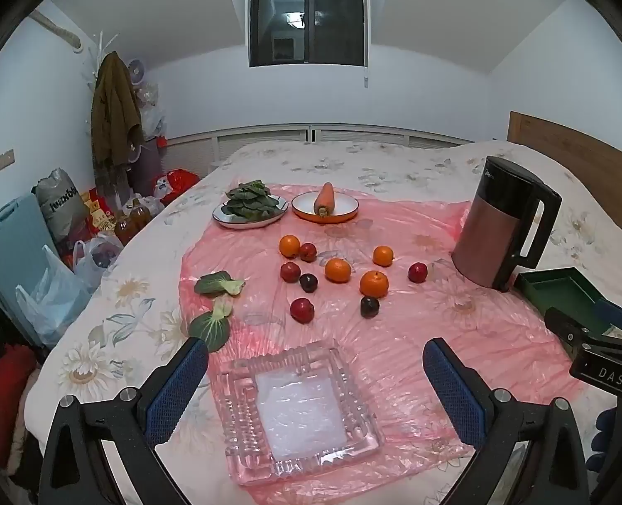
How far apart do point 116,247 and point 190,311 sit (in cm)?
117.7

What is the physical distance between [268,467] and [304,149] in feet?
4.40

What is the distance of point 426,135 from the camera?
6.190ft

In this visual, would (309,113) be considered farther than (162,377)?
Yes

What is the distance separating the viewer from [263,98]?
1741mm

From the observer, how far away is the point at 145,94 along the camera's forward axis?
146.0 centimetres

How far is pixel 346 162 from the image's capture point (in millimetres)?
1085

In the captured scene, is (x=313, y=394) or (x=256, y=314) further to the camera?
(x=256, y=314)

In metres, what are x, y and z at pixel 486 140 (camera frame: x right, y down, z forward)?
(1.640, -1.087, 1.811)

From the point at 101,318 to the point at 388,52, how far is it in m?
2.30

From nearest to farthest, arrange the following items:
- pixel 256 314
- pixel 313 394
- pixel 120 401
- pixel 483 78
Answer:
pixel 120 401 < pixel 313 394 < pixel 256 314 < pixel 483 78

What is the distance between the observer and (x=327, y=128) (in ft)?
6.26

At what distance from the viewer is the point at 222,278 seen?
1.306ft

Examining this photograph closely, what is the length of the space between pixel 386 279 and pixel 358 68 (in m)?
1.95

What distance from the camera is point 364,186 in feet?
2.64

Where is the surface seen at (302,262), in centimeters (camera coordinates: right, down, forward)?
(-1.6, 1.9, 45.9)

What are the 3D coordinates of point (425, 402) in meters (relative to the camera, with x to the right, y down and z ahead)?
(0.125, 0.161, 0.220)

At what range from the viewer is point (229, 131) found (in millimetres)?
1884

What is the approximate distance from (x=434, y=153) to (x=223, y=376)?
153.8cm

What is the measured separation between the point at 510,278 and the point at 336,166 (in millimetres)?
803

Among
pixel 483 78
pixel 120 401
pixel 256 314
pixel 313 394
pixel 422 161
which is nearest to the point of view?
pixel 120 401

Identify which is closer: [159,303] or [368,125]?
[159,303]

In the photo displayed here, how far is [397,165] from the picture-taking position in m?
1.07
